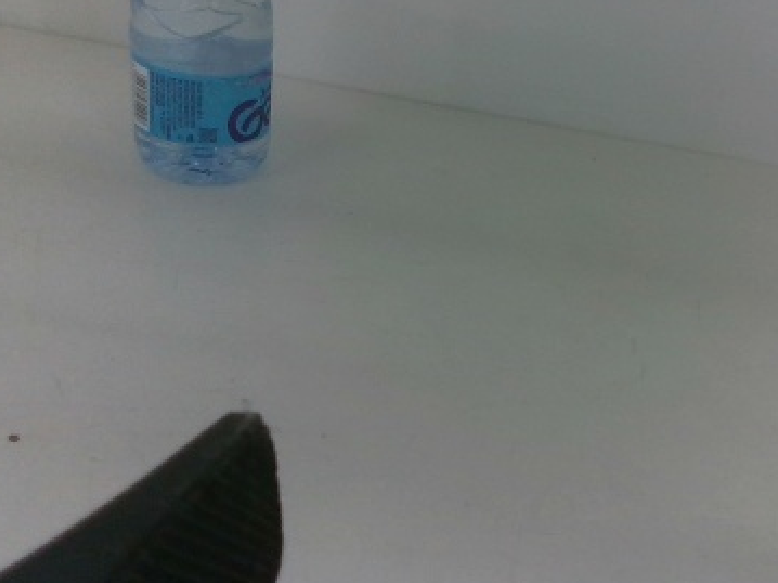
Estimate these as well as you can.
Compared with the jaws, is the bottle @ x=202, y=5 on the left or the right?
Left
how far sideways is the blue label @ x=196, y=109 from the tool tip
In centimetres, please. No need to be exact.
17cm to the left
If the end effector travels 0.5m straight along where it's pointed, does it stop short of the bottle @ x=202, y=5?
Nope
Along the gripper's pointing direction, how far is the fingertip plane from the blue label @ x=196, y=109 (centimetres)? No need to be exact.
37cm
